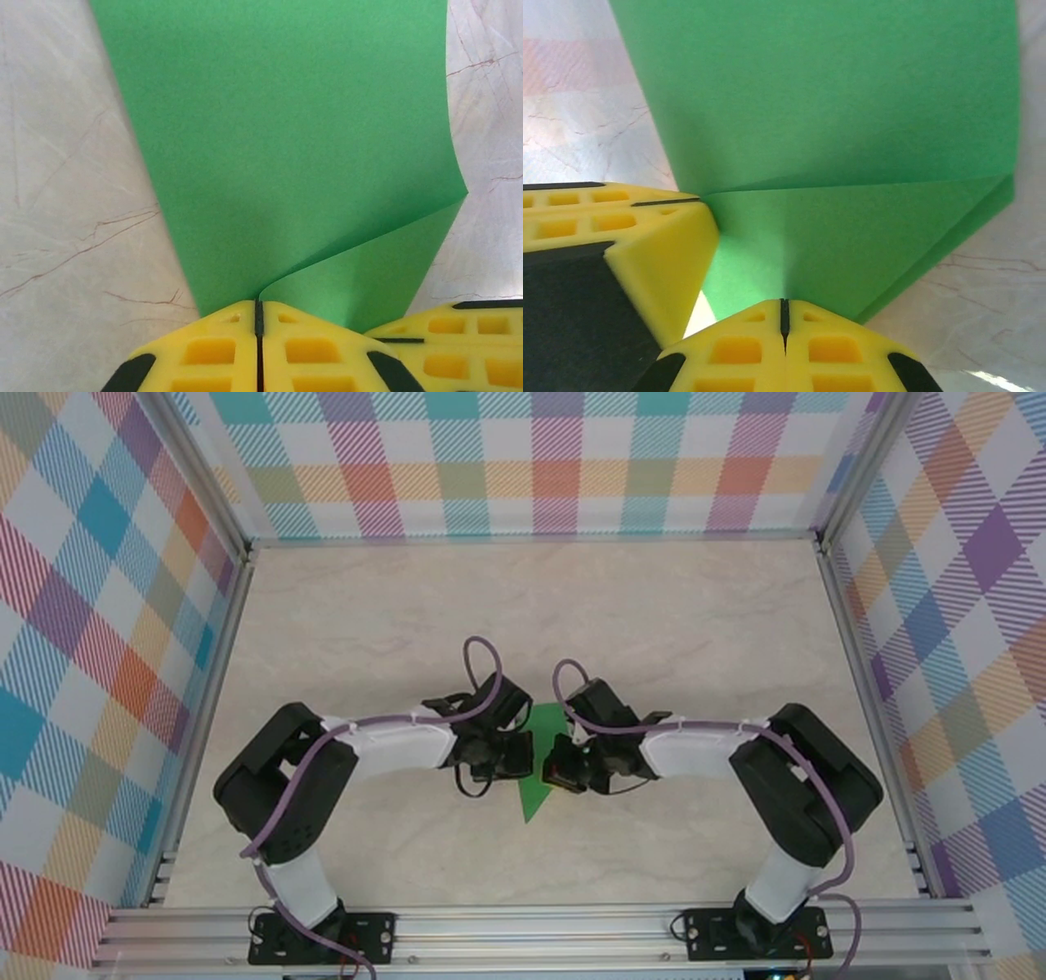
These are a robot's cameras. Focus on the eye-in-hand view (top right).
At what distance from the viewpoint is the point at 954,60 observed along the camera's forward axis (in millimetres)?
52

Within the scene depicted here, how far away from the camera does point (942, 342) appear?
0.073 meters

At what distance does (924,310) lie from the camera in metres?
0.073

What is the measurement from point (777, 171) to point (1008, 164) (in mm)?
50

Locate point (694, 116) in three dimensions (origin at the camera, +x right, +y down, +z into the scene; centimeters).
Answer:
(-2.6, -2.4, 9.6)

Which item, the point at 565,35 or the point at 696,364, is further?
the point at 565,35

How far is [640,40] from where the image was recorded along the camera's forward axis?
0.326 ft

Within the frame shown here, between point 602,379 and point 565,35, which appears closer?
point 602,379

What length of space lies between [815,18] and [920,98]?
0.026 metres

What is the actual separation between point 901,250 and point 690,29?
7.7 centimetres

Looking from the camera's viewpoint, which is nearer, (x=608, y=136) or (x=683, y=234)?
(x=683, y=234)

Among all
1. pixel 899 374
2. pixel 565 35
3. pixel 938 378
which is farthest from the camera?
pixel 565 35

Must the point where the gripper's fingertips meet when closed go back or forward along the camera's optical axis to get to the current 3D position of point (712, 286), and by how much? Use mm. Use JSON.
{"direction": "forward", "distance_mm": 27}

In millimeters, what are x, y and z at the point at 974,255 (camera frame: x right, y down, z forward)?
(38, 11, 62)

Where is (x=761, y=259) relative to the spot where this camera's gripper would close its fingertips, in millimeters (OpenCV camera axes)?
(-7, -16, 5)

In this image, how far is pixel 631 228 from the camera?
0.254 ft

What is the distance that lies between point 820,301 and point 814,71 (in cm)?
5.9

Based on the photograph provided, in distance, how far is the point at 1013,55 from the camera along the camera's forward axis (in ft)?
0.156

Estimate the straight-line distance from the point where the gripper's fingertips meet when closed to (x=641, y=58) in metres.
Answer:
0.092

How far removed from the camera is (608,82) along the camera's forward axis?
4.71 inches

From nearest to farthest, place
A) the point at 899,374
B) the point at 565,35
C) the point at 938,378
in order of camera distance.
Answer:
the point at 899,374 < the point at 938,378 < the point at 565,35

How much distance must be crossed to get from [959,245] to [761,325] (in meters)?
0.046

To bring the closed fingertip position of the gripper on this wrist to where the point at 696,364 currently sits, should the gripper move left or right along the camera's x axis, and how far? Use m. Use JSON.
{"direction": "left", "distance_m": 0.017}

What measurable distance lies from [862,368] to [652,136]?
9.8 centimetres

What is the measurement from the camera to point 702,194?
0.350 ft

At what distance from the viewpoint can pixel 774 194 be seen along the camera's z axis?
0.086 meters

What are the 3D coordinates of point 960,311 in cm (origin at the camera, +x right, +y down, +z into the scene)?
(3.8, 2.4, 6.7)
